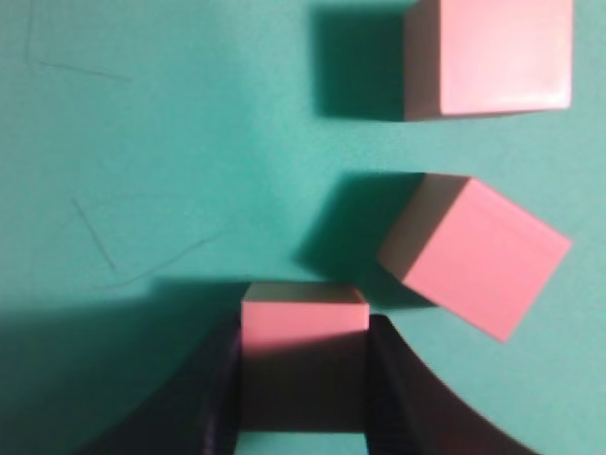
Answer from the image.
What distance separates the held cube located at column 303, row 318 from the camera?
about 0.107 m
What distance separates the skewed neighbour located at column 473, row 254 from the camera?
about 0.110 m
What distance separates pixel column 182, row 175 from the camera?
about 0.130 m
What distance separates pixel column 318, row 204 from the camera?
about 0.134 m
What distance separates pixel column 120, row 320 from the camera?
about 0.134 m
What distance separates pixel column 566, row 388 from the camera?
about 0.151 m
